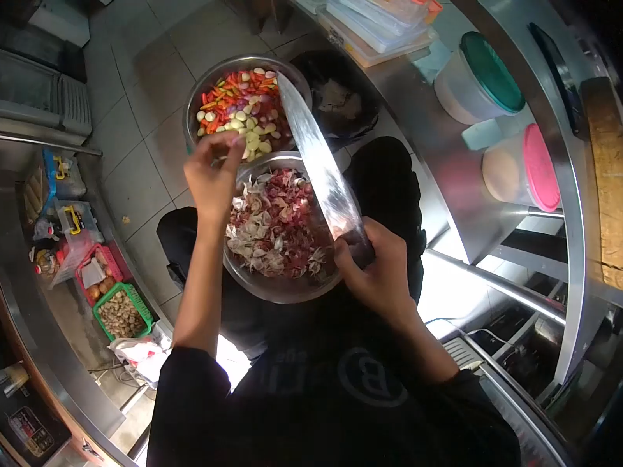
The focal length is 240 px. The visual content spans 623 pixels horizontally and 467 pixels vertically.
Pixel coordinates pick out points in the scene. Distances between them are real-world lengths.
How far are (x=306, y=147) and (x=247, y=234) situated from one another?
27.4cm

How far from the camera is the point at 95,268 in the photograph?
76.5cm

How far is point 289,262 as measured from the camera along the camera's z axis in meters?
0.52

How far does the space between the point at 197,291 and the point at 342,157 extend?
66.5 centimetres

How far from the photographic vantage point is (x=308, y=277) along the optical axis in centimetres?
52.2

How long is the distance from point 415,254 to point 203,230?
1.324 ft

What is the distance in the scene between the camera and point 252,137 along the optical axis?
17.87 inches

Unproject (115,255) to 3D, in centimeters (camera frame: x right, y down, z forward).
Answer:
(-91.8, 10.7, 84.1)

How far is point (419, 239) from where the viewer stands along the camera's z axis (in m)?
0.46

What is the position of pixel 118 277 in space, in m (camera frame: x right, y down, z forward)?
(-0.864, 0.199, 0.801)

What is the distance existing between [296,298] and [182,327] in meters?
0.22

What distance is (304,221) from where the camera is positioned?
1.669ft

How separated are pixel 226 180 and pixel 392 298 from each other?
0.869ft

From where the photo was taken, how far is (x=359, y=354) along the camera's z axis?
302mm

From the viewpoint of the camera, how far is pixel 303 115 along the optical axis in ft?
0.73

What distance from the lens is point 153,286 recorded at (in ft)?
3.40

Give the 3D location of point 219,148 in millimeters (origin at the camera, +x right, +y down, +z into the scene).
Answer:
(-144, -135, 341)
